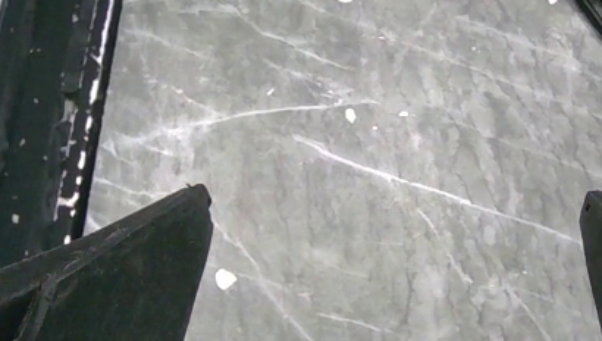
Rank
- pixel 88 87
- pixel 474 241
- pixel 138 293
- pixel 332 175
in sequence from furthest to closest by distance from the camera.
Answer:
pixel 88 87 > pixel 332 175 > pixel 474 241 > pixel 138 293

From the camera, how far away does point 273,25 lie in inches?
14.72

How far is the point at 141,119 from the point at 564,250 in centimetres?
23.5

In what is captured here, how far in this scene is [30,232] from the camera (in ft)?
1.139

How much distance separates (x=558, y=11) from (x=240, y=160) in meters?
0.205

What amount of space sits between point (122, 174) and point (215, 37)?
0.300 ft

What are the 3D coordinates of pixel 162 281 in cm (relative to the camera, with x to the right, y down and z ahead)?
(-2.6, 2.1, 13.2)

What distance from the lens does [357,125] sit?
0.347 m

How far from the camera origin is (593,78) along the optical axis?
0.340 m

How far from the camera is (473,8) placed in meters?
0.364

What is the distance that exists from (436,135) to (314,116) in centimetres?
6.7

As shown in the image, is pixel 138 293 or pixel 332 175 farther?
pixel 332 175

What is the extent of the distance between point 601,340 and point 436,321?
0.081 m

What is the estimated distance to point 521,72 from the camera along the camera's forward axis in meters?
0.346

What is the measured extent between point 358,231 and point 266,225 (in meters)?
0.047

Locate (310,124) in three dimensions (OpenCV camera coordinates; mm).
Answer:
(6, -25, 350)

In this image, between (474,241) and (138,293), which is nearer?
(138,293)

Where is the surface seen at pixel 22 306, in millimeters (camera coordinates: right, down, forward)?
(-35, 17, 92)

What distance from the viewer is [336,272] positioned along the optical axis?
0.322m

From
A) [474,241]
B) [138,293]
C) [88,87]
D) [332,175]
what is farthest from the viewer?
[88,87]

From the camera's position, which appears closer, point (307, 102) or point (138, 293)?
point (138, 293)

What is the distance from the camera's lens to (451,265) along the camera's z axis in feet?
1.038

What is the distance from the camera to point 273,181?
34.2 cm
